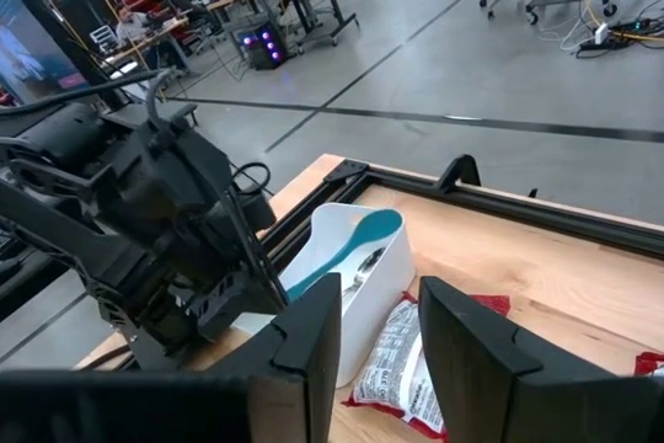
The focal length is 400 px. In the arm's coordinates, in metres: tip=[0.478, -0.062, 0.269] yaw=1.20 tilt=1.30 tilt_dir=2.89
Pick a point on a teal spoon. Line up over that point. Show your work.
Teal spoon: at (347, 241)
Where the gripper would land: below the image
Error right in the image ≈ -0.111 m
Error up in the image ≈ 0.335 m
Image right, in the arm's axes = (cos(yaw), sin(yaw)) = (cos(1.20), sin(1.20)) = (0.362, 0.932)
Image up, in the arm's axes = (-sin(yaw), cos(yaw)) = (-0.932, 0.362)
Move = error right × image right + error up × image up = -0.111 × (0.362, 0.932) + 0.335 × (-0.932, 0.362) = (-0.352, 0.018) m
New position = tip + move = (0.478, -0.062) + (-0.352, 0.018) = (0.126, -0.044) m
Length of the move = √((-0.352)² + 0.018²) = 0.352 m
Lined up to begin with (within 0.02 m)? 0.352 ≥ 0.02, so no
